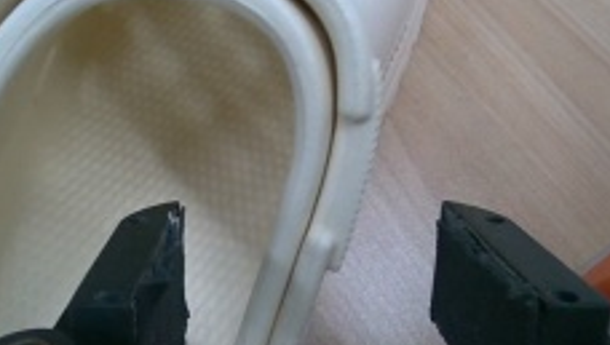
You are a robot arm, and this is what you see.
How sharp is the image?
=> Somewhat blurry and low resolution.
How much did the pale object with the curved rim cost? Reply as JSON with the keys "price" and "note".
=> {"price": null, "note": "The price can't be told from the photo."}
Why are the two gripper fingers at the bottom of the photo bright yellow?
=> They aren't yellow; the gripper fingers are black.
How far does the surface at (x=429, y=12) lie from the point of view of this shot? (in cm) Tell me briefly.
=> The z-distance from the camera to the surface at (x=429, y=12) is 21.2 centimeters.
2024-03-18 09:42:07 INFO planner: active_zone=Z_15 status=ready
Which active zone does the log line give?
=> The log line gives the active zone as Z_15.
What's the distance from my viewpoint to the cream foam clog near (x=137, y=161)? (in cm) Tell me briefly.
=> The camera sees the cream foam clog near (x=137, y=161) at a depth of 17.3 centimeters.
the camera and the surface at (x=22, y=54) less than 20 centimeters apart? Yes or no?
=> Yes.
